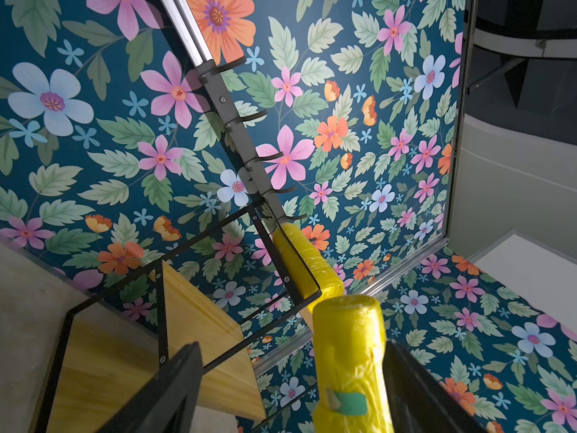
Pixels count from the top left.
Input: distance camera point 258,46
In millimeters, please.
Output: about 402 mm
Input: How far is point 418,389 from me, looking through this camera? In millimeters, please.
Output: about 69 mm
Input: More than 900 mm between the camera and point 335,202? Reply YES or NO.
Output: NO
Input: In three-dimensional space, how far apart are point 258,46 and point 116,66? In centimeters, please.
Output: about 21.4 cm
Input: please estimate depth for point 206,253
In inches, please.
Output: about 22.8 in
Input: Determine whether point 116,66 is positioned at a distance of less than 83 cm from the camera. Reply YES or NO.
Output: YES
